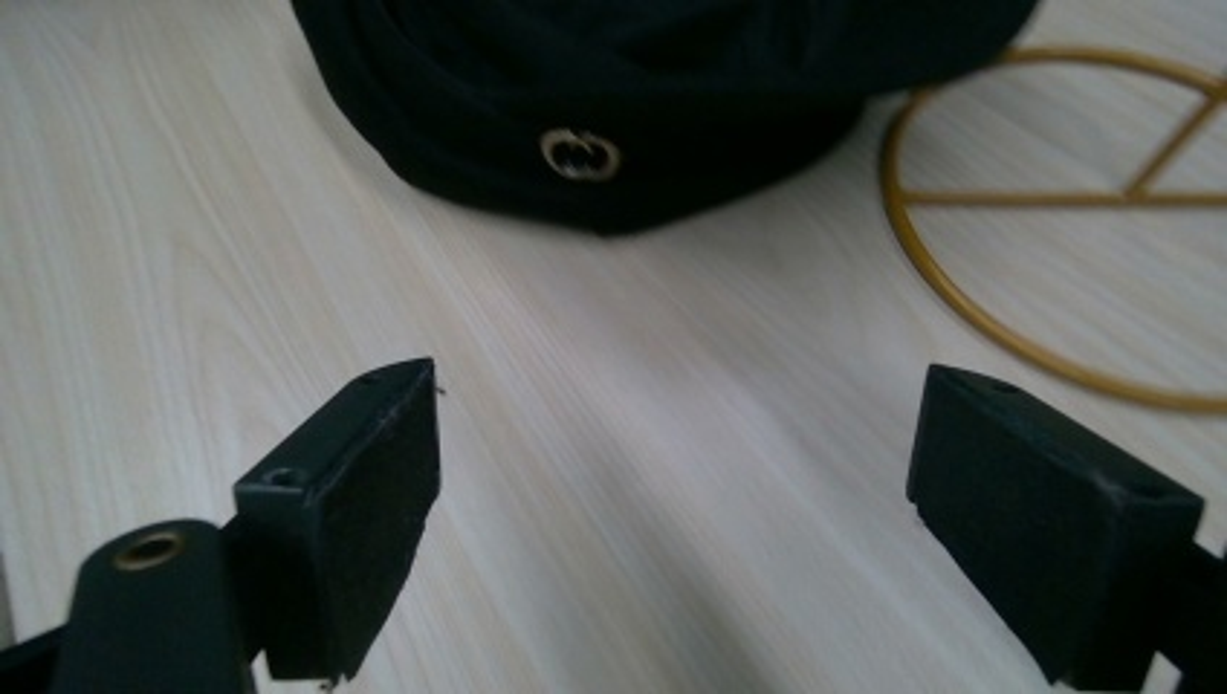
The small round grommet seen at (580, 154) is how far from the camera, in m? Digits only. 0.193
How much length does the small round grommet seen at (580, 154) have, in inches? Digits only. 1.0
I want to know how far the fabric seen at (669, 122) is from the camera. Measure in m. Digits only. 0.187
